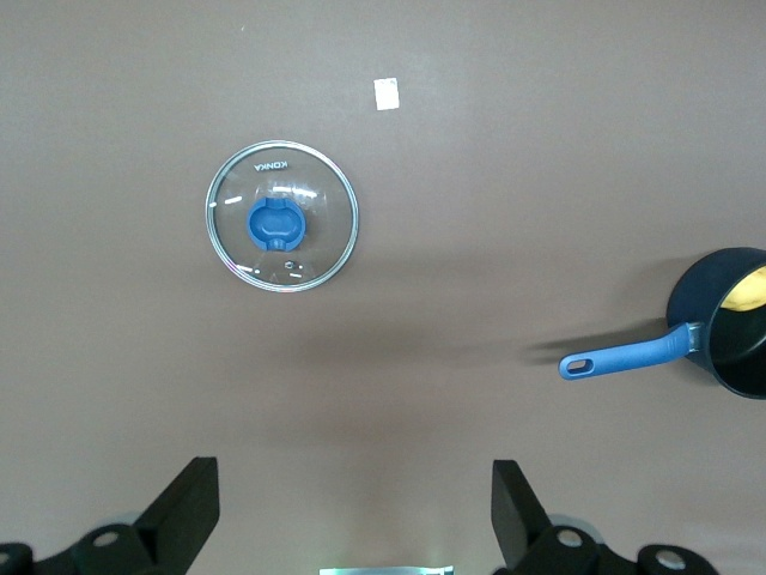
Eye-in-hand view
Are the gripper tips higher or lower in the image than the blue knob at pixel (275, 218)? lower
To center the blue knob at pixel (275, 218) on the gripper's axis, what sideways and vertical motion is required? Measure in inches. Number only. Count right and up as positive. [-4.1, 4.4]
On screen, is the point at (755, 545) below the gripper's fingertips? yes
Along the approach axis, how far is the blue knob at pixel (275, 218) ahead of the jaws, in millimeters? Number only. 326
